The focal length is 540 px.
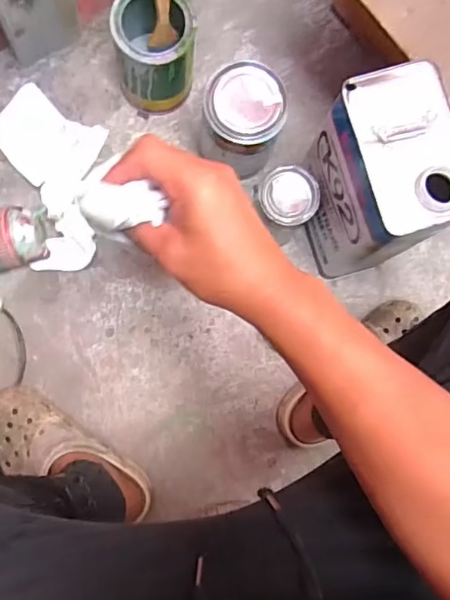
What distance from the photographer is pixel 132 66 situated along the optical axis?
0.68m

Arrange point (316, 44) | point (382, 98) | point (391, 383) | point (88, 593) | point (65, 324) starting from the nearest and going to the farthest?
1. point (391, 383)
2. point (88, 593)
3. point (382, 98)
4. point (65, 324)
5. point (316, 44)

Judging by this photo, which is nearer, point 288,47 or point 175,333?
point 175,333

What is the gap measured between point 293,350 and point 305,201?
0.38 metres

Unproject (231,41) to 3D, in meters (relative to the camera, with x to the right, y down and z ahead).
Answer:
(0.008, -0.376, 0.818)

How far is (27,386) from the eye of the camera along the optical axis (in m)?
0.71

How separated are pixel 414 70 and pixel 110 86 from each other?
0.42 meters

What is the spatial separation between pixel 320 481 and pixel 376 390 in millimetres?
144

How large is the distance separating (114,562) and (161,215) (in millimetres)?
242

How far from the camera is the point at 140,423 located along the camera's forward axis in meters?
0.73

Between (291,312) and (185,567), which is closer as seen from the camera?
(291,312)

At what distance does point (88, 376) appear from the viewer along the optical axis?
2.402 feet

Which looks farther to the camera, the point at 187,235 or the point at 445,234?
the point at 445,234

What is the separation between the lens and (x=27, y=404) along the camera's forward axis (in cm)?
67.4

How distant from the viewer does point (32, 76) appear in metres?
0.78

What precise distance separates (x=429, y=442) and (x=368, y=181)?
12.66 inches

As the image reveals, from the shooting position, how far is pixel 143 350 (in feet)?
2.44

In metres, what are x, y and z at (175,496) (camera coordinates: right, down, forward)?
(-0.069, 0.273, 0.723)

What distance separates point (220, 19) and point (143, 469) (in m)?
0.67

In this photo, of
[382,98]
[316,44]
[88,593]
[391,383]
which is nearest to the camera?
[391,383]

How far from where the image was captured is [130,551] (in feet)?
1.21

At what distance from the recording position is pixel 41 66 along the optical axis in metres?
0.78

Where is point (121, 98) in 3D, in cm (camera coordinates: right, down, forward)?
(-15.0, -28.7, 78.6)
